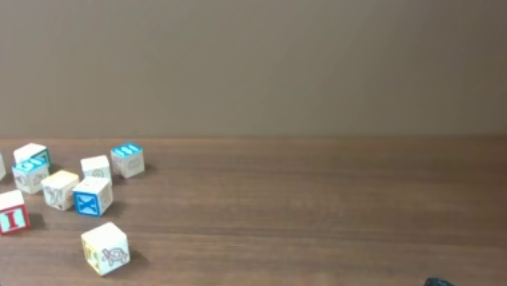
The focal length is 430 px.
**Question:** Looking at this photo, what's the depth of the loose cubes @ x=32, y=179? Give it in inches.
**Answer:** Its depth is about 19.9 in.

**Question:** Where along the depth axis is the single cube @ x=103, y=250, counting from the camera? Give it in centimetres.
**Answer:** 36.9 cm, roughly.

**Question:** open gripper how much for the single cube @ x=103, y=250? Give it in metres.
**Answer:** Maybe 0.041 m.

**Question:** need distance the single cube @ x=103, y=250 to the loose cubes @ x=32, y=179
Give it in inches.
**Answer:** Somewhere around 7.3 in.

